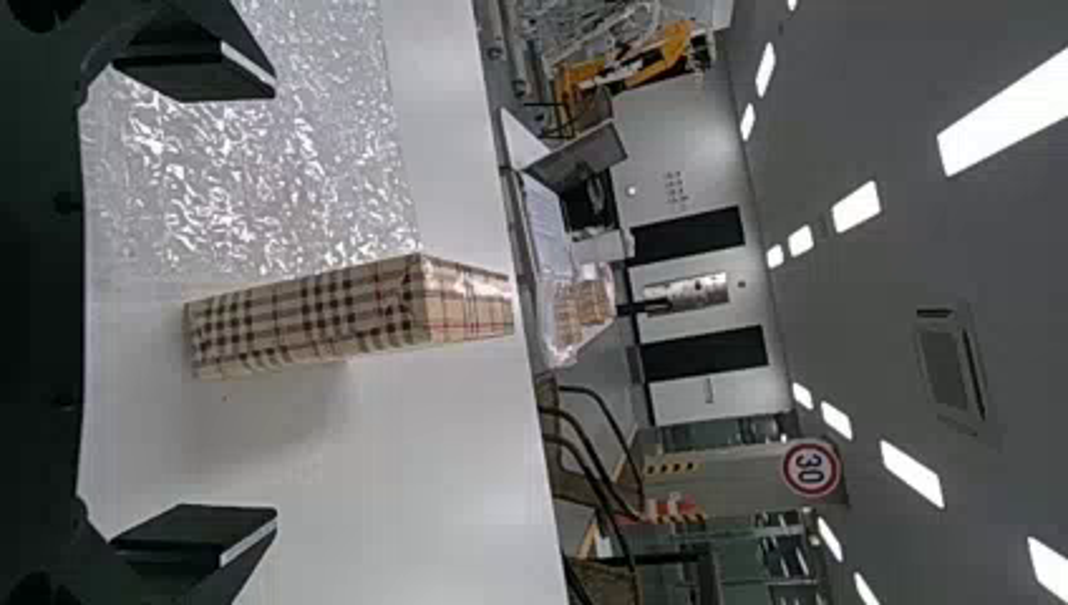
Prompt: check: width of the plaid box at (x=409, y=301) < 1 cm? Answer yes or no.
Response: no

Prompt: Give the true size of the plaid box at (x=409, y=301) along its longest axis. I need it in cm.
Response: 13.7

Prompt: Which object, the bubble wrap or the plaid box at (x=409, y=301), has more distance to the camera?
Response: bubble wrap

